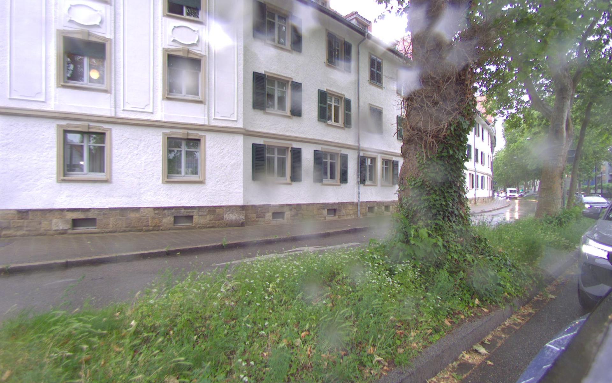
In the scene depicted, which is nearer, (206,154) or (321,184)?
(206,154)

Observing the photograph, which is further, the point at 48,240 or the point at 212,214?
the point at 212,214

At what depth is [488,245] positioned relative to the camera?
664 centimetres

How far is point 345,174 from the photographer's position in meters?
16.9

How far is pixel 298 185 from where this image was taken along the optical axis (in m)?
14.8

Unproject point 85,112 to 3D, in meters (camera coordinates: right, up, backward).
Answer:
(-7.23, 2.42, -10.58)

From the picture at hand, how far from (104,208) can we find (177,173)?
272cm

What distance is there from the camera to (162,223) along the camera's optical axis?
1151 cm

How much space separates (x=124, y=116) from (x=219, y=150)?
3.43 meters

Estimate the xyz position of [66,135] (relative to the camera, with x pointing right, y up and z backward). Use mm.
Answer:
(-7896, 1686, -10623)

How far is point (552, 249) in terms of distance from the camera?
18.3ft

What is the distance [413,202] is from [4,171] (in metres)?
12.0

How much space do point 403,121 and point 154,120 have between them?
9456mm

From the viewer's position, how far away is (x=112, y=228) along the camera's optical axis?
10869mm

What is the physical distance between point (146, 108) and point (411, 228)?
10518mm

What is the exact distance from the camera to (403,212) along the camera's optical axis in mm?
4571

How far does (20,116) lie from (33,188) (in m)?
2.20

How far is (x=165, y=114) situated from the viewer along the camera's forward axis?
1158cm

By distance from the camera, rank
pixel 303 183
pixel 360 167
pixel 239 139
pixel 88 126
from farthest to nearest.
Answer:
pixel 360 167 → pixel 303 183 → pixel 239 139 → pixel 88 126

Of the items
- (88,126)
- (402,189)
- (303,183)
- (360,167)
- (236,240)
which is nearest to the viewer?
(402,189)

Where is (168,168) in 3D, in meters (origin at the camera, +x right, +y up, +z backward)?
(-5.08, 0.70, -12.08)

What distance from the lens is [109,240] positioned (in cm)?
925

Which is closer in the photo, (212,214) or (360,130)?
(212,214)
